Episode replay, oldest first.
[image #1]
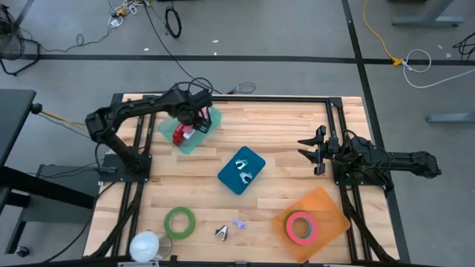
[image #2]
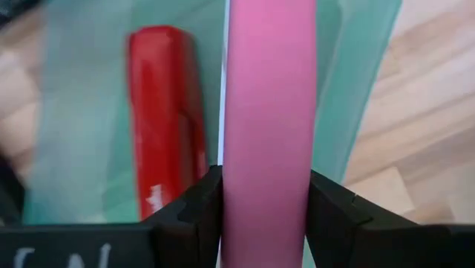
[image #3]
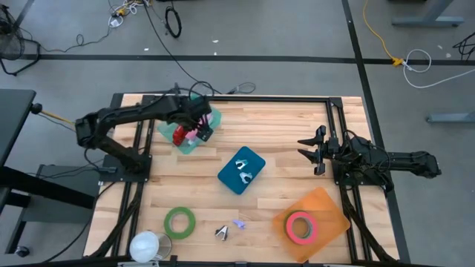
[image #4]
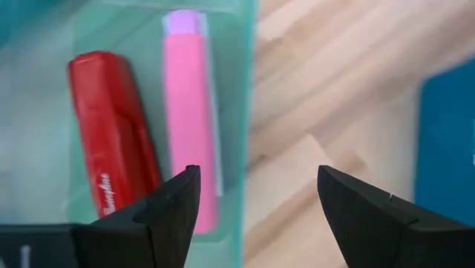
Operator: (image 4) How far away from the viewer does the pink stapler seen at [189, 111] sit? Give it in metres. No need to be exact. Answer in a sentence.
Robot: The camera sees the pink stapler seen at [189, 111] at a depth of 0.17 m.
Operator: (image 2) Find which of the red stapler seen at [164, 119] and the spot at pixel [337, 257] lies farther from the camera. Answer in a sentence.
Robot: Of the red stapler seen at [164, 119] and the spot at pixel [337, 257], the one with the larger depth is the red stapler seen at [164, 119].
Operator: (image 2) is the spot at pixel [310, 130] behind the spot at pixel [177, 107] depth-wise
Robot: no
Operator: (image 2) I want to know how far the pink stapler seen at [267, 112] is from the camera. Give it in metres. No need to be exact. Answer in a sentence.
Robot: From the lens, the pink stapler seen at [267, 112] is about 0.08 m away.
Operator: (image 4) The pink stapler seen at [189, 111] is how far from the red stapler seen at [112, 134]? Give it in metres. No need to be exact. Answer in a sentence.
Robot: The red stapler seen at [112, 134] and the pink stapler seen at [189, 111] sit about 0.07 m from each other.
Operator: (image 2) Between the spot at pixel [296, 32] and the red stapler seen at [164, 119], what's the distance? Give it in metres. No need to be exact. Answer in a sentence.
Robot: Between the spot at pixel [296, 32] and the red stapler seen at [164, 119], the distance is 0.10 m.
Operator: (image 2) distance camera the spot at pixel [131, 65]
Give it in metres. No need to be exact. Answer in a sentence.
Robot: Measured from the camera, the spot at pixel [131, 65] is 0.15 m away.
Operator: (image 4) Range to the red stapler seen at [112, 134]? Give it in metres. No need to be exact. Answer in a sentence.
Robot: The camera sees the red stapler seen at [112, 134] at a depth of 0.19 m.
